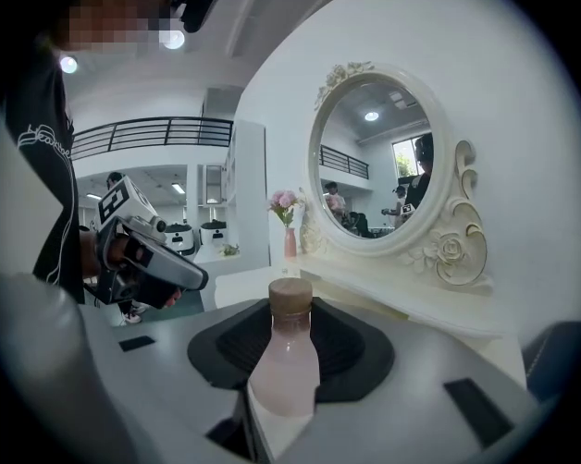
* **the point at 300,335 distance to camera:** 10 cm
* **the point at 408,268 range from camera:** 29 cm
* **measured depth of the point at 218,231:** 205 cm
* **depth at the point at 312,181:** 60 cm
